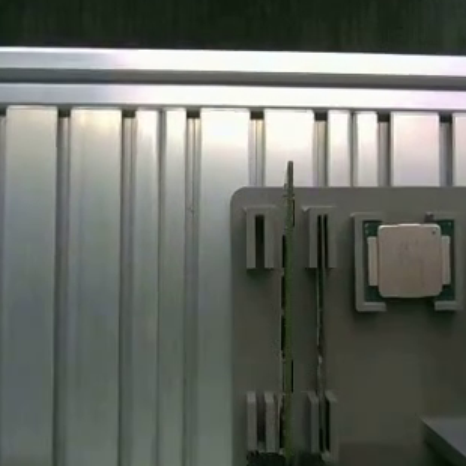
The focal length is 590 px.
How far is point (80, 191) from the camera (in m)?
0.364
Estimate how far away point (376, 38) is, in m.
1.248
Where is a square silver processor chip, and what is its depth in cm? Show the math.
Pixel: (411, 257)
Endpoints: (410, 224), (410, 298)
Apparent size = 298 - 224 = 74 px
True size ≈ 4.3 cm
Distance from the camera = focal length · true size / apparent size = 590 · 4.3 / 74 = 34.3 cm
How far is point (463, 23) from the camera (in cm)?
126.2
